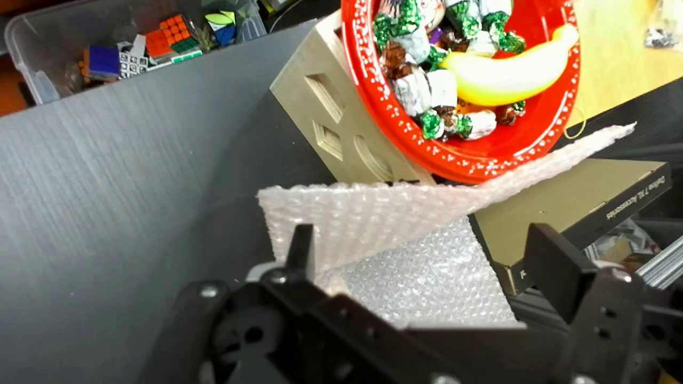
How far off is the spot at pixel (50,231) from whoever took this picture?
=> 30.5 cm.
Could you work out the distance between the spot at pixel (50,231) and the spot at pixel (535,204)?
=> 68.7 cm.
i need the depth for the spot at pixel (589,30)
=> 61.3 cm.
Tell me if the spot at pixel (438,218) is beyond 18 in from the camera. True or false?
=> False.
